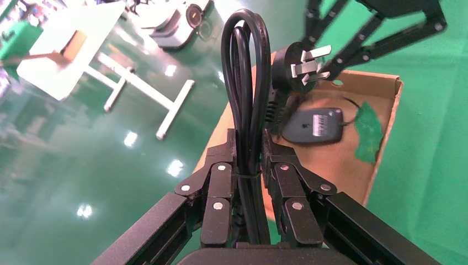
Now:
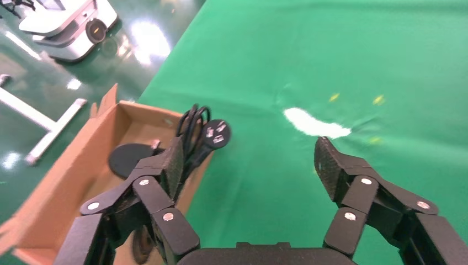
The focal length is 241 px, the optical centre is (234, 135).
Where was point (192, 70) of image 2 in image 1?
[345, 28]
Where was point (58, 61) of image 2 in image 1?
[166, 50]
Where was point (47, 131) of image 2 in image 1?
[168, 110]
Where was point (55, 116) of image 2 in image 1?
[172, 97]
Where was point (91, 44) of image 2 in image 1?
[191, 29]
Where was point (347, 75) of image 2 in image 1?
out of view
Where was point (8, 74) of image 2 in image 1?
[131, 67]
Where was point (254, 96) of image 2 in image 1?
[433, 44]
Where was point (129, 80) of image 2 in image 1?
hidden
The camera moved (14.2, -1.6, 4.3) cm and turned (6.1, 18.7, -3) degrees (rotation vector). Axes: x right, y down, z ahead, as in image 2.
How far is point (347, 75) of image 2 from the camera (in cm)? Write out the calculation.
In image 1: out of view, so can't triangulate
Depth ~ 39.8 cm
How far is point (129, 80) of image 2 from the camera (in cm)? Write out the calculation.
In image 1: hidden, so can't triangulate
Depth ~ 161.7 cm
